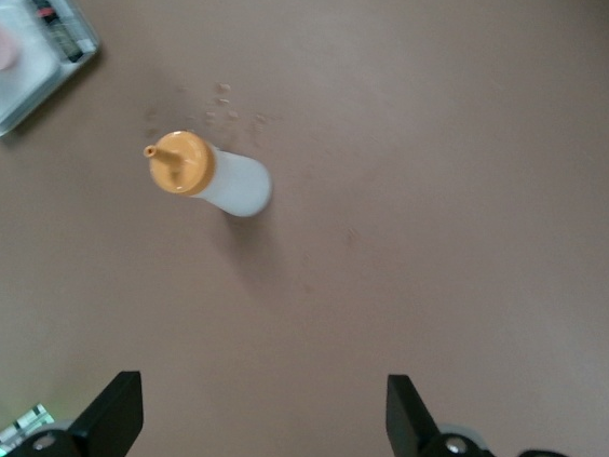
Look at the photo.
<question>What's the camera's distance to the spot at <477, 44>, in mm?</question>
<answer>458</answer>
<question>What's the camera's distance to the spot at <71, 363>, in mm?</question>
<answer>545</answer>
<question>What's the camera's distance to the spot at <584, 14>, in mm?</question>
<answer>438</answer>
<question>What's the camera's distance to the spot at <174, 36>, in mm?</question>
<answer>535</answer>
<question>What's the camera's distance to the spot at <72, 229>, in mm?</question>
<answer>554</answer>
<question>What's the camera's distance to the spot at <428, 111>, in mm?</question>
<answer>466</answer>
